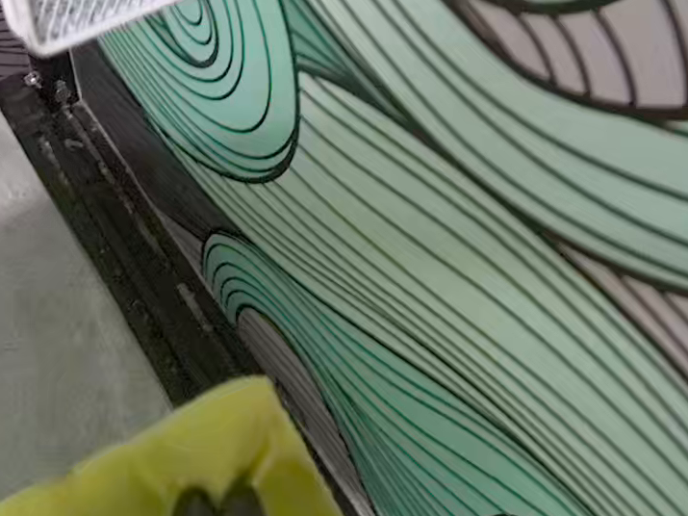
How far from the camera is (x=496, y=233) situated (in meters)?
0.225

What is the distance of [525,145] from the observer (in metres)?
0.199

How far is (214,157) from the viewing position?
0.362 meters

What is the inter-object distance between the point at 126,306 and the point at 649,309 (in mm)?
314

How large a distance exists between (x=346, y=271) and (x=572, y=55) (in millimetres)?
159

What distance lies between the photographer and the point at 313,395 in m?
0.402

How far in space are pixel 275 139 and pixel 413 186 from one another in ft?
0.269

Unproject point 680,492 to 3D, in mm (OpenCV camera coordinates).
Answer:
(93, 61, 226)

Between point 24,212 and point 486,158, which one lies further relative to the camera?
point 24,212

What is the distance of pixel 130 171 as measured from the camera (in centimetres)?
48.7

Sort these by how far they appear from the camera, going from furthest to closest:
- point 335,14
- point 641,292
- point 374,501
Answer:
point 374,501 > point 335,14 > point 641,292

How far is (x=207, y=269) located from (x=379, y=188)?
216 millimetres

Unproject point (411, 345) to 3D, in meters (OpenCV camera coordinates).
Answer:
(0.025, 0.032, 0.299)

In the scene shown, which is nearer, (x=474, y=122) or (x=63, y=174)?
(x=474, y=122)

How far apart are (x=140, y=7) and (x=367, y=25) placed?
3.77 inches

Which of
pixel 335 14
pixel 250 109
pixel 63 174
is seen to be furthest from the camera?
pixel 63 174

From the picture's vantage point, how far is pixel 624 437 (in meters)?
0.231

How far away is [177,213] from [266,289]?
3.95 inches

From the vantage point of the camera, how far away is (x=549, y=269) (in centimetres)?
21.7

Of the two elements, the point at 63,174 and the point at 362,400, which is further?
the point at 63,174

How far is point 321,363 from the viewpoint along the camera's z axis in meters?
0.374

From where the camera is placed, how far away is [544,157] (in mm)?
196

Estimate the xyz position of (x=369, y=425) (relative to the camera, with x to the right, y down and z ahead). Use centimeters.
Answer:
(0.8, 7.9, 36.7)
